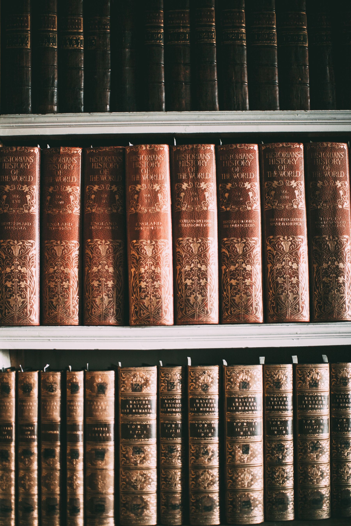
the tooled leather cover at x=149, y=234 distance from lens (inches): 30.1
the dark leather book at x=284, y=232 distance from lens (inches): 30.4
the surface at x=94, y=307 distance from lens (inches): 30.1
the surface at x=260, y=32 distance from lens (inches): 31.4
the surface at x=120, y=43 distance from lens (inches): 31.4
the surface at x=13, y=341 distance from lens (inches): 29.5
